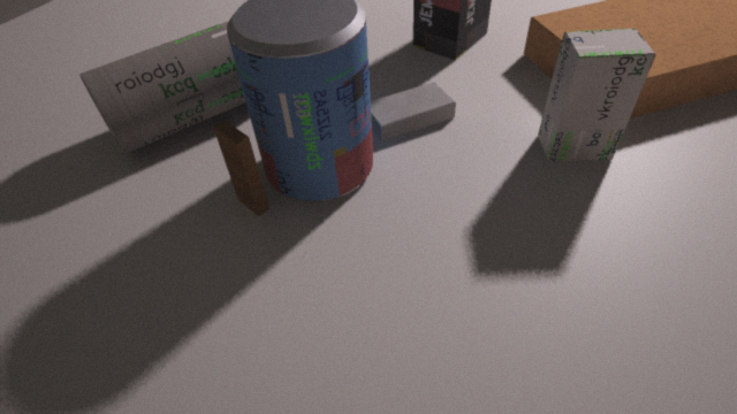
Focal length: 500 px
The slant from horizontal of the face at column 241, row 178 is 89 deg.
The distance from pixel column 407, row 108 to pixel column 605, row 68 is 13.1cm.
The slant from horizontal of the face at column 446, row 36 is 90 deg.
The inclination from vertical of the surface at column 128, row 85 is 53 deg.
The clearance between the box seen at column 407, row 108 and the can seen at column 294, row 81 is 1.2cm.
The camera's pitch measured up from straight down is 43 deg.
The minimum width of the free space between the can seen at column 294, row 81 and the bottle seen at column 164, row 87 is 4.5cm.
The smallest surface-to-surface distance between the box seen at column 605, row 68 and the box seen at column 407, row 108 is 6.1cm.
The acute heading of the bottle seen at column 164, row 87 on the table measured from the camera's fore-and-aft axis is 56 deg.
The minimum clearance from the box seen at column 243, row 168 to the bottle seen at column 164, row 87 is 7.4cm.
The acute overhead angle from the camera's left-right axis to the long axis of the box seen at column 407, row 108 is 25 deg.
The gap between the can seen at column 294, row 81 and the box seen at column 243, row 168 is 1.2cm.
